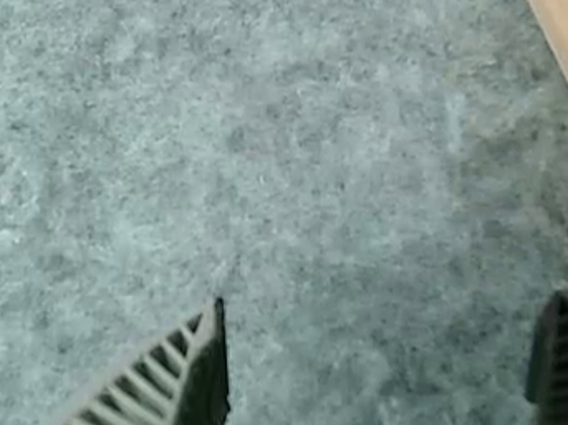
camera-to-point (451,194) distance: 147 mm
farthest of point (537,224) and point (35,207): point (35,207)
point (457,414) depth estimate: 135 mm
